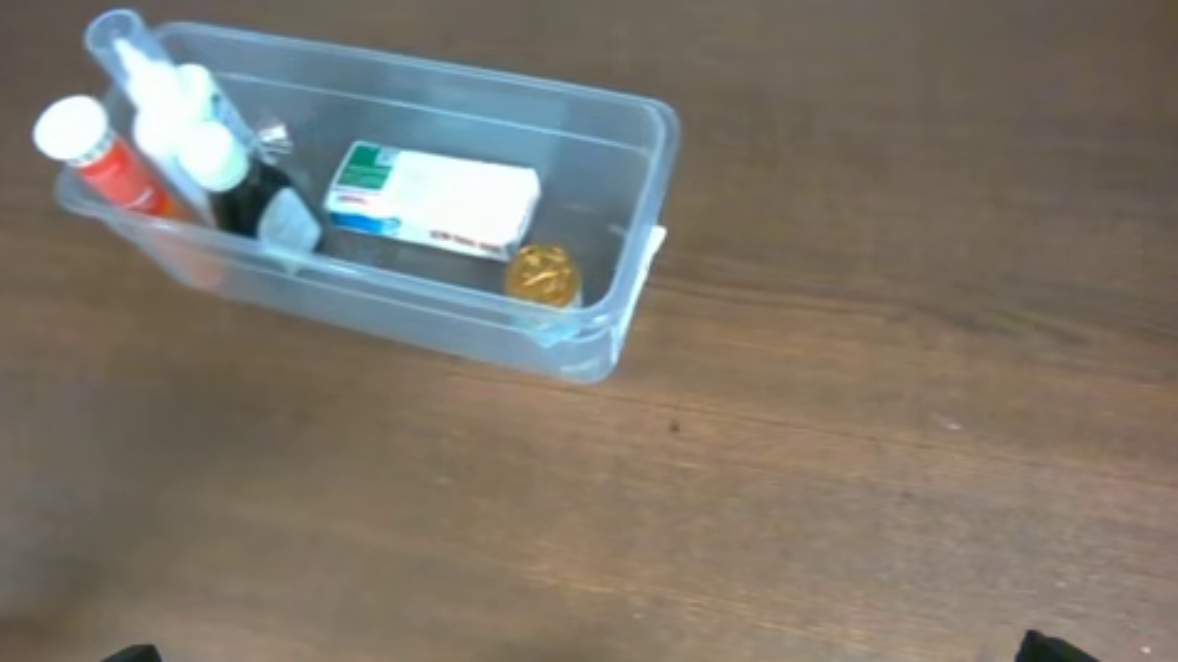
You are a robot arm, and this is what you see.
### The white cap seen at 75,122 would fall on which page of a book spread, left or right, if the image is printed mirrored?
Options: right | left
right

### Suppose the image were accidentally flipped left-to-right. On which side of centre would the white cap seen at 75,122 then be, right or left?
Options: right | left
right

